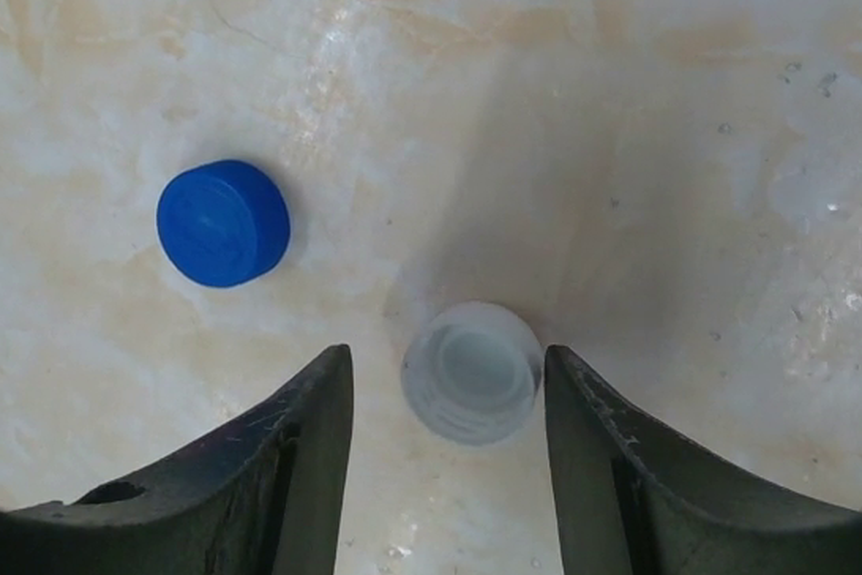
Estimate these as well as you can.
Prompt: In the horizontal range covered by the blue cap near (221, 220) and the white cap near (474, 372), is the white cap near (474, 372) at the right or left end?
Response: right

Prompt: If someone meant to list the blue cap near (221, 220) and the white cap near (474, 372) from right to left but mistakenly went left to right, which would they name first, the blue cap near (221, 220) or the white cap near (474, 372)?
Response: the blue cap

